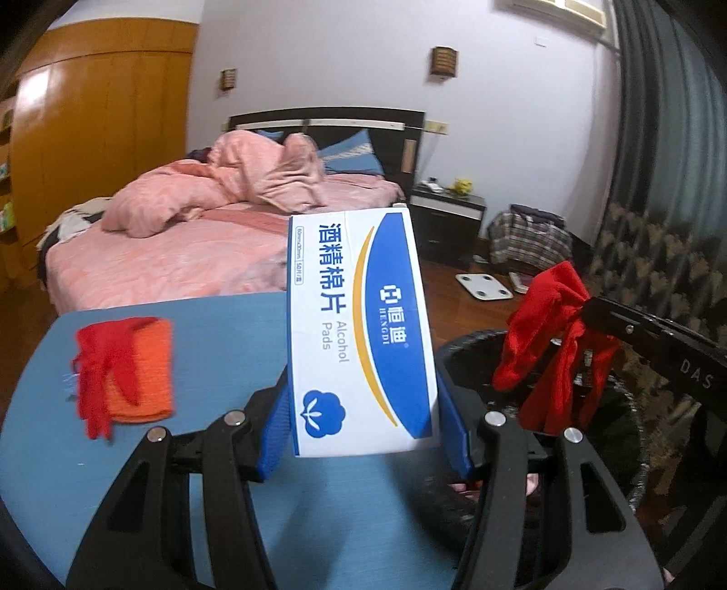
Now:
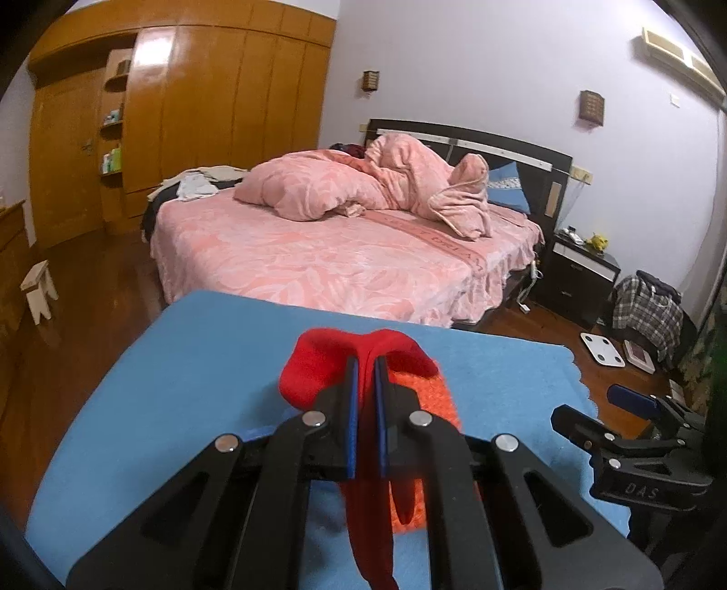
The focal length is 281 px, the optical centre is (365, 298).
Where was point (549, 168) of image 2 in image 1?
[401, 127]
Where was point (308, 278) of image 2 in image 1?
[137, 285]
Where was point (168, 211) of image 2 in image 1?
[53, 255]
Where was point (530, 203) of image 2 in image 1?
[384, 164]
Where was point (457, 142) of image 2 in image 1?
[310, 122]
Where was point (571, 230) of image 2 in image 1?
[431, 181]
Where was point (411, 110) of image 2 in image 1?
[267, 101]
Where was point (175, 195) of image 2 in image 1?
[57, 239]
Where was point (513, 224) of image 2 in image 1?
[363, 188]
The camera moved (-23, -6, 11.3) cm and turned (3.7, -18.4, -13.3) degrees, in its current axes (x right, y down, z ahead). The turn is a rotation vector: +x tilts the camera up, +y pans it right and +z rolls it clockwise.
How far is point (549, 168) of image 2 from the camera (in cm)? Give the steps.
Match in image 1: (401, 127)
Lens distortion: too large to triangulate
Estimated depth ≈ 153.3 cm
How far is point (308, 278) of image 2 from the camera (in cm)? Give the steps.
Match in image 1: (137, 285)
Lens distortion: too large to triangulate
Estimated depth ≈ 53.6 cm
